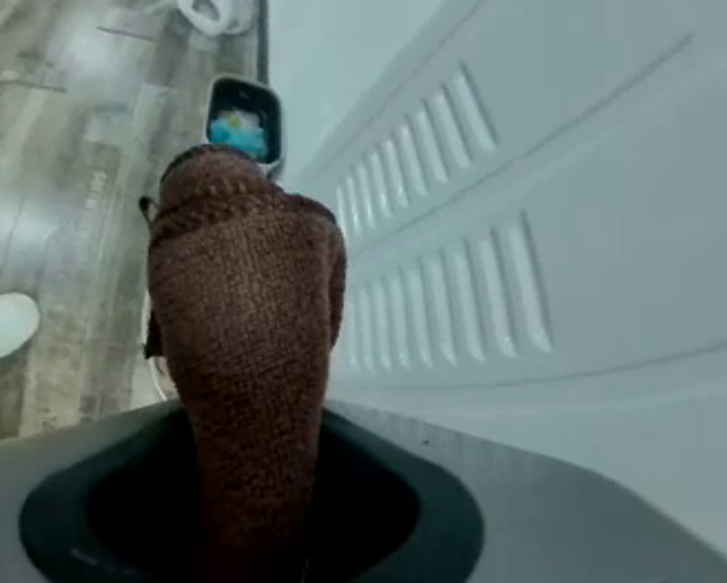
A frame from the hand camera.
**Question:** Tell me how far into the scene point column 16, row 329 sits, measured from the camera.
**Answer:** 381 millimetres

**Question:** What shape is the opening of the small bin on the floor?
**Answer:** A rectangle with rounded corners

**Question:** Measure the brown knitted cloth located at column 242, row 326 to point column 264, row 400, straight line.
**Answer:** 17 millimetres

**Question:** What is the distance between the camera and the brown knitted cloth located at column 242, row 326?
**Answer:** 68 millimetres

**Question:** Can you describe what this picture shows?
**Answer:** A brown textured cloth hangs from a dark gripper opening beside a white panel with rows of slots, above a wood-look floor with a small open bin on it.

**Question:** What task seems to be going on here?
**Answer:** A gripper seems to be holding or moving a piece of brown cloth.

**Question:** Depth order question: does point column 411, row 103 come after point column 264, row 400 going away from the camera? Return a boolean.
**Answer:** true

